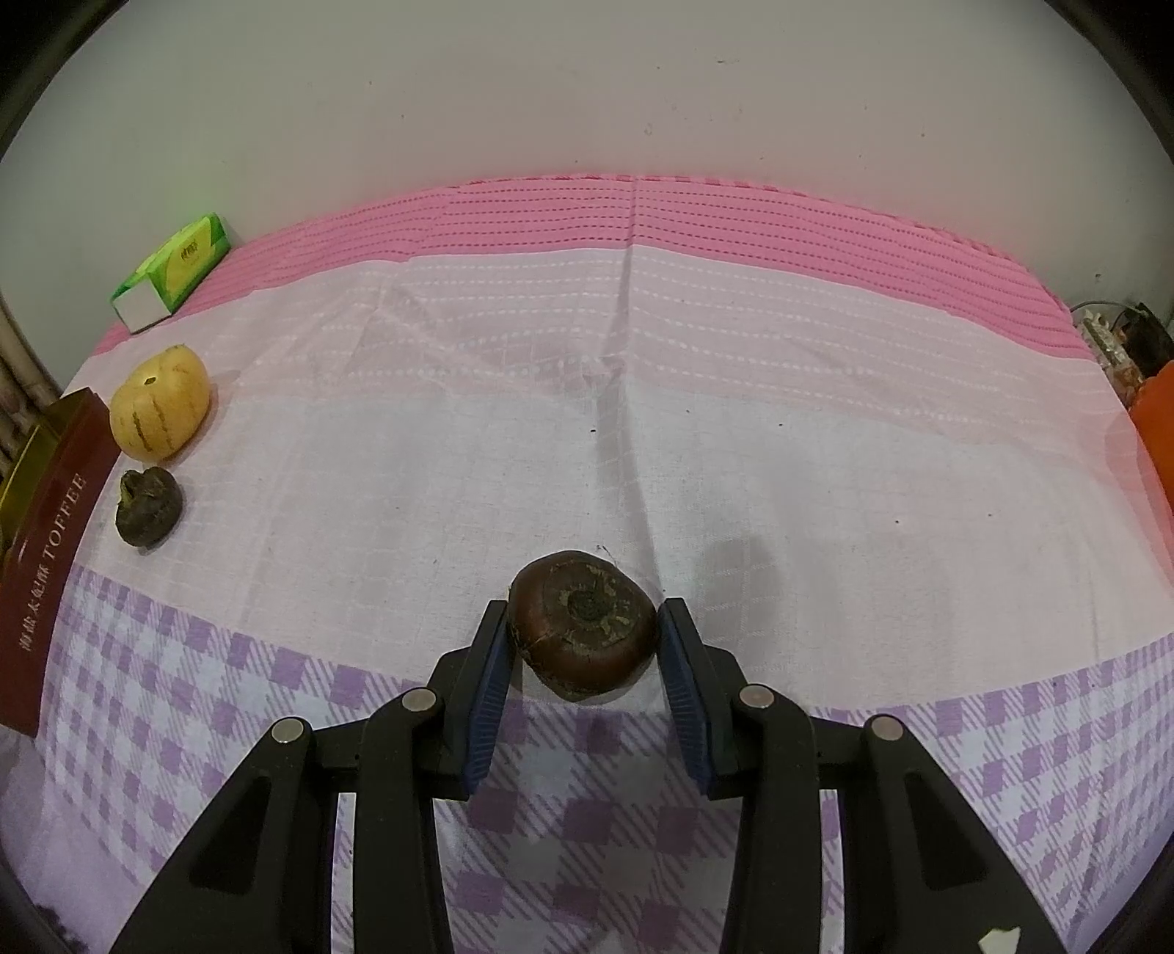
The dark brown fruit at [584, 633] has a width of 3.9 cm.
